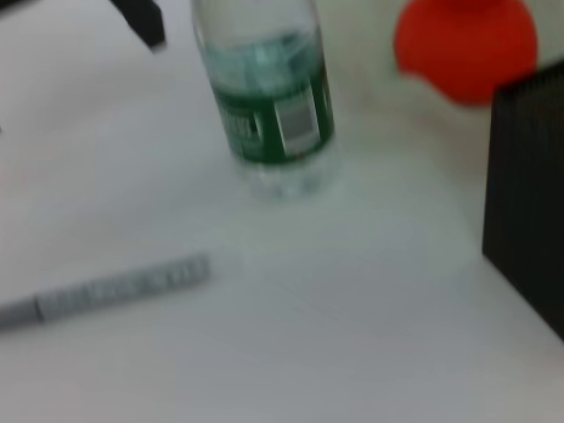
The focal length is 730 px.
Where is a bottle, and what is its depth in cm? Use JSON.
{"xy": [258, 33], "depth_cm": 33.6}
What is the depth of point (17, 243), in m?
0.40
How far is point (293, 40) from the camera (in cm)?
34.3
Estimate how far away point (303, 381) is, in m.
0.33
